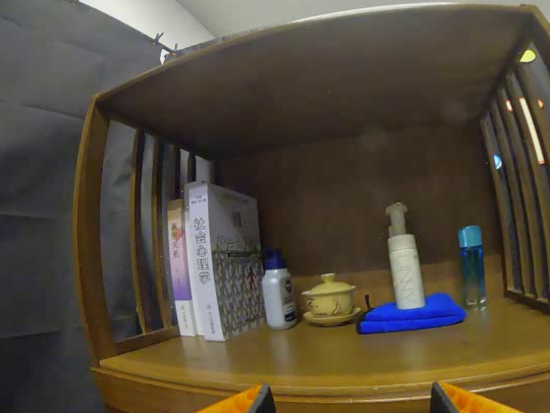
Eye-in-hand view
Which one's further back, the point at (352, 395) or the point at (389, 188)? The point at (389, 188).
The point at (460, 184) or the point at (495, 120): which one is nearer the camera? The point at (495, 120).
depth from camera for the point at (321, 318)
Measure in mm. ~475 mm.
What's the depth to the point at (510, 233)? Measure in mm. ~476 mm.
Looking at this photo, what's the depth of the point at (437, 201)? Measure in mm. ~589 mm.
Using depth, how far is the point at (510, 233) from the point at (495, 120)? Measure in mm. ~234 mm.
